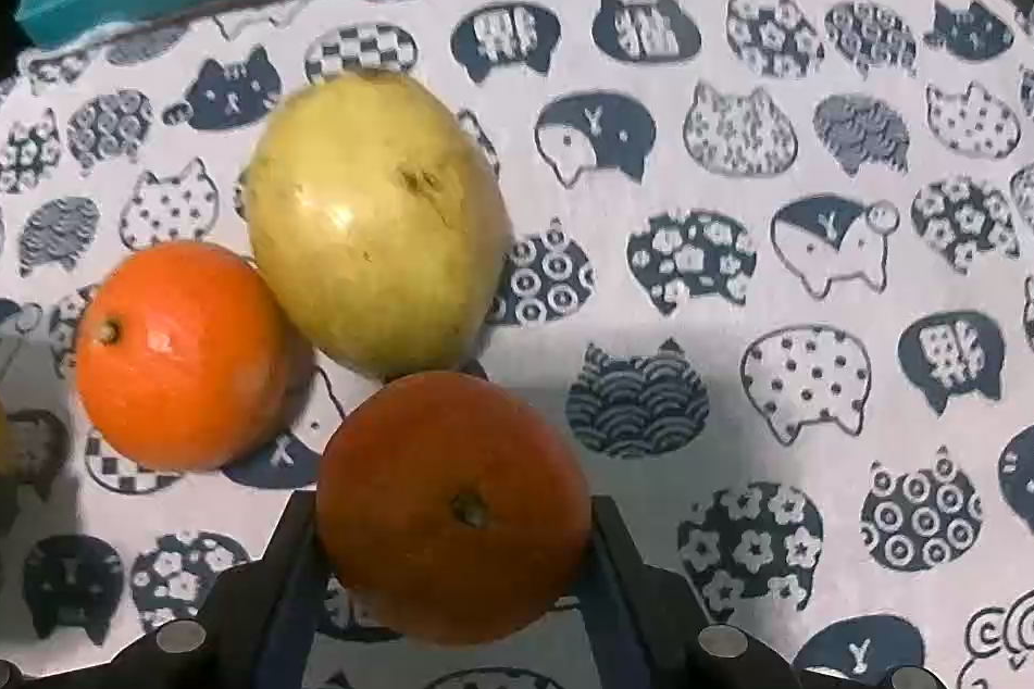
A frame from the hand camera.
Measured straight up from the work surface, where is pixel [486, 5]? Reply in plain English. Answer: Pixel [486, 5] is 29 millimetres above the work surface.
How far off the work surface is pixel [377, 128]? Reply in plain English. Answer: Measured up from the work surface, pixel [377, 128] is at 65 millimetres.
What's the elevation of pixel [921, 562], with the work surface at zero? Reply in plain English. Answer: Pixel [921, 562] is 0 millimetres above the work surface.
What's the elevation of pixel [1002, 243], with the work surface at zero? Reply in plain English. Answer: Relative to the work surface, the height of pixel [1002, 243] is 15 millimetres.
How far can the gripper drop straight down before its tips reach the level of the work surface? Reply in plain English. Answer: To bring its tips level with the work surface, the hand must descend 45 millimetres.
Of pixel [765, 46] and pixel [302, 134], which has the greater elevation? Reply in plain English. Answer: The one that's higher is pixel [302, 134].
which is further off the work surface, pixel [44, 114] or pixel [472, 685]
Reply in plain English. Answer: The one that's higher is pixel [44, 114].
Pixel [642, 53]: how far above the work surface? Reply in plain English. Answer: Pixel [642, 53] is 22 millimetres above the work surface.
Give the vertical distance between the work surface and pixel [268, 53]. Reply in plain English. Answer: Relative to the work surface, the height of pixel [268, 53] is 27 millimetres.
